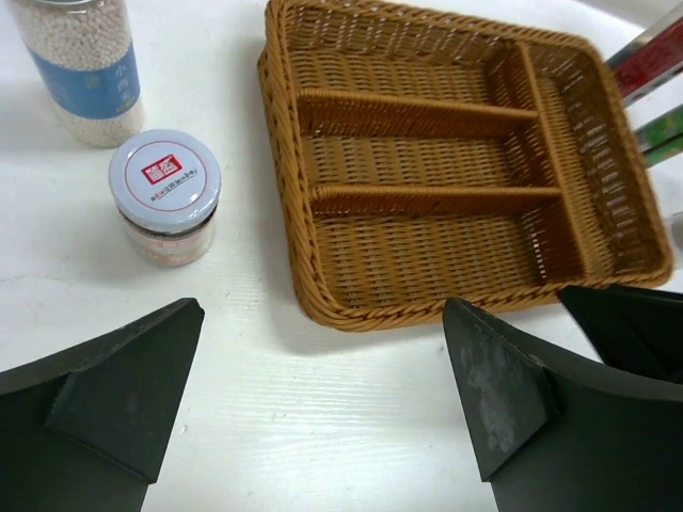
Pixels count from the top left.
Which object, the tray at (448,160) or the grey-lidded blue-labelled jar at (80,69), has more distance to the camera?
=> the tray
Which is farther away in this picture, the spot at pixel (199,189) or the spot at pixel (321,118)?
=> the spot at pixel (321,118)
What distance separates the spot at pixel (124,210) from the camera? Report lengths in cm.
=> 23.0 centimetres
How far is the grey-lidded blue-labelled jar at (80,69) located from the small white-topped jar at (165,197)? Report lengths in cm.
=> 9.4 centimetres
